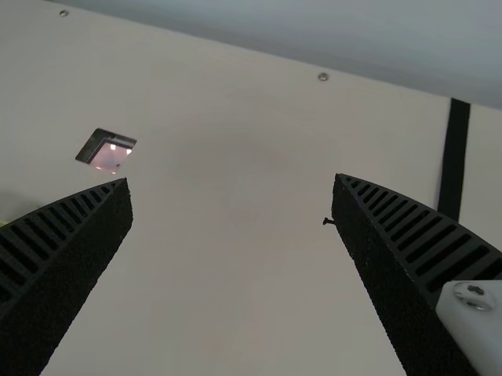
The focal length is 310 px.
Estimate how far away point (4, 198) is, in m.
0.359
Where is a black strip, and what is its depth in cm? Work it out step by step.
Location: (456, 142)
Edges: (443, 158), (464, 160)
Apparent span = sqrt((464 - 443)^2 + (160 - 158)^2) = 21 px
Actual span ≈ 2.4 cm
Distance from the camera = focal length * actual span / apparent span = 310 * 2.4 / 21 = 35.4 cm
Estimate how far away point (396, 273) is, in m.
0.076
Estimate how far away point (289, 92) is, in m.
0.413
